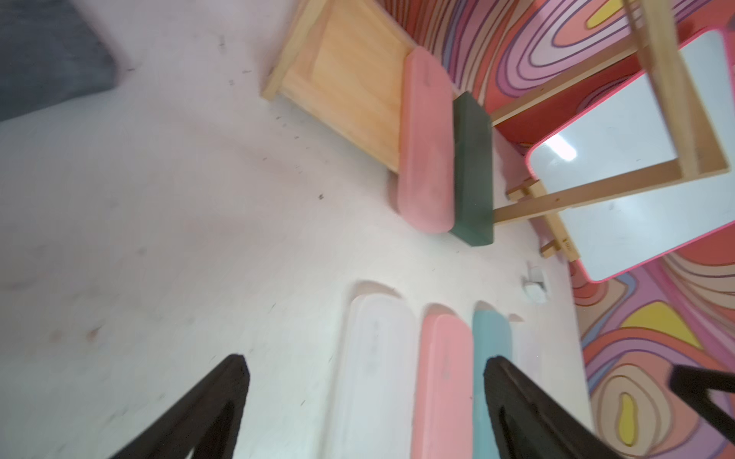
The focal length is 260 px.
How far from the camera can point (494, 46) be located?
0.427m

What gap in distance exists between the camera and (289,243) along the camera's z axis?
20.4 centimetres

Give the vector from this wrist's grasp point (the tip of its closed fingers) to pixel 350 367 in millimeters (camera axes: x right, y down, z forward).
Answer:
(-16, 60, 119)

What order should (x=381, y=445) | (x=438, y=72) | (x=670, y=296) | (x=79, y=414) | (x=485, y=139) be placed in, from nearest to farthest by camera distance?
1. (x=79, y=414)
2. (x=381, y=445)
3. (x=438, y=72)
4. (x=485, y=139)
5. (x=670, y=296)

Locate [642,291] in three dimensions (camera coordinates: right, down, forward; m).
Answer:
(0.628, 0.142, 0.588)

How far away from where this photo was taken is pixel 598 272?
0.546m

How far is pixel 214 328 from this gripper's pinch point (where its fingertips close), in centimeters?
11.8

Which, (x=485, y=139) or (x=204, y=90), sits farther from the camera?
(x=485, y=139)

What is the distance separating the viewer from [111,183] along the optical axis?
144mm

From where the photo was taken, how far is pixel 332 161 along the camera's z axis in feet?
0.809

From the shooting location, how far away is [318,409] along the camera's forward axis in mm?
191

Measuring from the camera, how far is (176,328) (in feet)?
0.491

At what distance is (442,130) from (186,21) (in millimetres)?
252

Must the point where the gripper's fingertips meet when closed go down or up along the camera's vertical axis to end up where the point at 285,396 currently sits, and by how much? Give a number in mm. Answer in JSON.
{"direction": "down", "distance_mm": 61}

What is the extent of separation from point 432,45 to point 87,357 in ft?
1.719

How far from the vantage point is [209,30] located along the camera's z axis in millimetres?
197

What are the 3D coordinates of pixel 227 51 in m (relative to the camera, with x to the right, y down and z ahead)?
(-0.112, -0.129, 0.202)

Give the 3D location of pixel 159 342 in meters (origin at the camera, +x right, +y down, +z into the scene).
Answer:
(-0.117, 0.061, 0.144)

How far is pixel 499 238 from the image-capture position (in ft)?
1.460

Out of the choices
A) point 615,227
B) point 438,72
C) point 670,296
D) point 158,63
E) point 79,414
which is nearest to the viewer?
point 79,414

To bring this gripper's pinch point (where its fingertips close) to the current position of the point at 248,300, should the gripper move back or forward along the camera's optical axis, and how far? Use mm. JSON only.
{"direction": "forward", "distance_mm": 81}

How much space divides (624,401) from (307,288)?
0.773 metres

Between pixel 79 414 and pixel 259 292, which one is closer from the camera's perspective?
pixel 79 414

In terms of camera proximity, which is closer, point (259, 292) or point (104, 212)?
point (104, 212)

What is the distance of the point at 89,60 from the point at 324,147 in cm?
15.1

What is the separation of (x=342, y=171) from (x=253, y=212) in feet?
0.308

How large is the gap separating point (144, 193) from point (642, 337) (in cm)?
88.5
